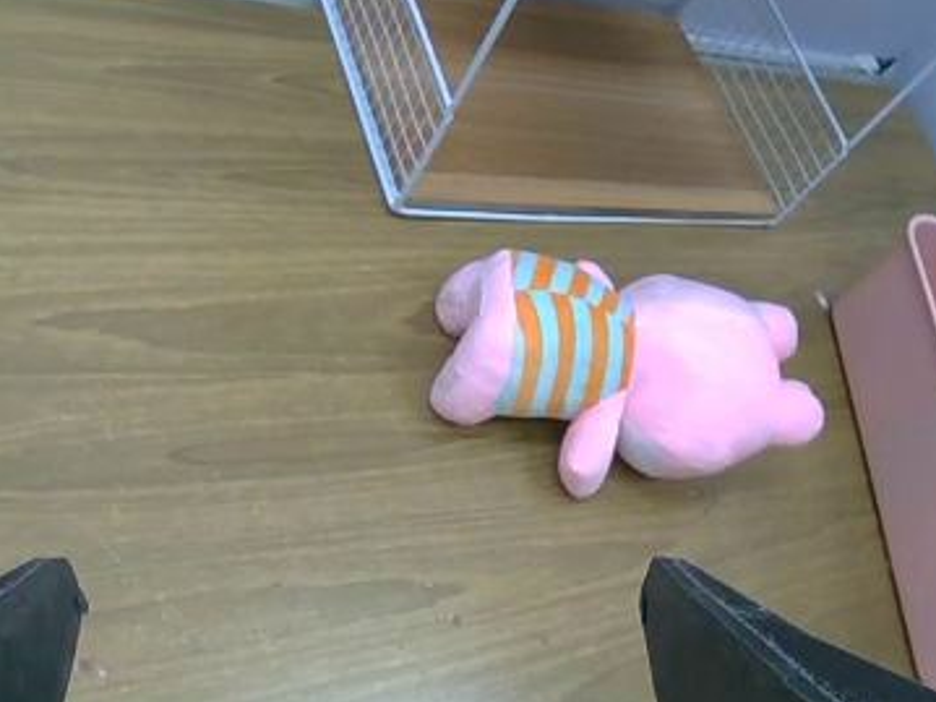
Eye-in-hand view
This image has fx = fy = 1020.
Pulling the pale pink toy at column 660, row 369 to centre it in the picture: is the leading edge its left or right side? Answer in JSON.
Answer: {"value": "left"}
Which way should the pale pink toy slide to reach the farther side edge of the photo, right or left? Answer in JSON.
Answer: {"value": "left"}
